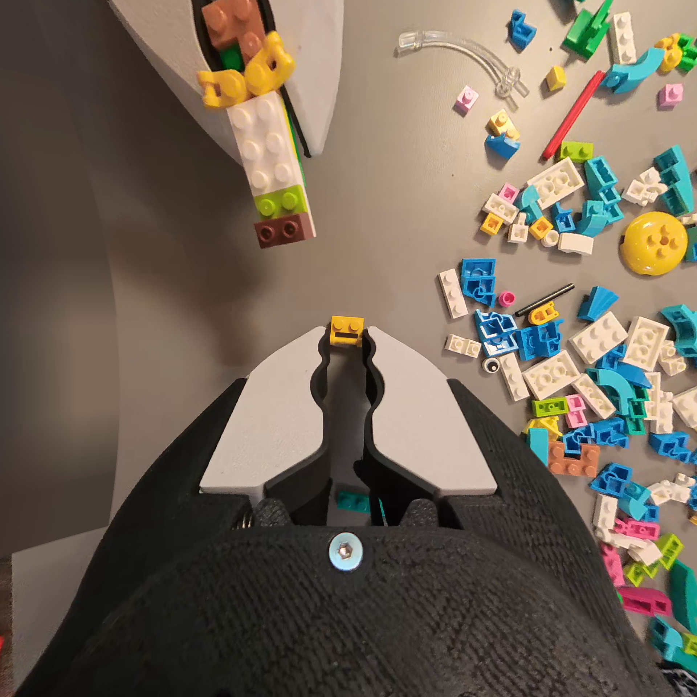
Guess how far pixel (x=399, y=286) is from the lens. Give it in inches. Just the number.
6
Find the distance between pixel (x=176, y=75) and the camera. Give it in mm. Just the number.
89
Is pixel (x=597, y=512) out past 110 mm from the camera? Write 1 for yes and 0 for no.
1
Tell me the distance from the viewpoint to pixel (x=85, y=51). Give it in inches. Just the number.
6
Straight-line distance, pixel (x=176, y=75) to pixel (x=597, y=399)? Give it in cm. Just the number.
22
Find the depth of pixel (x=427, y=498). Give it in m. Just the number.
0.06
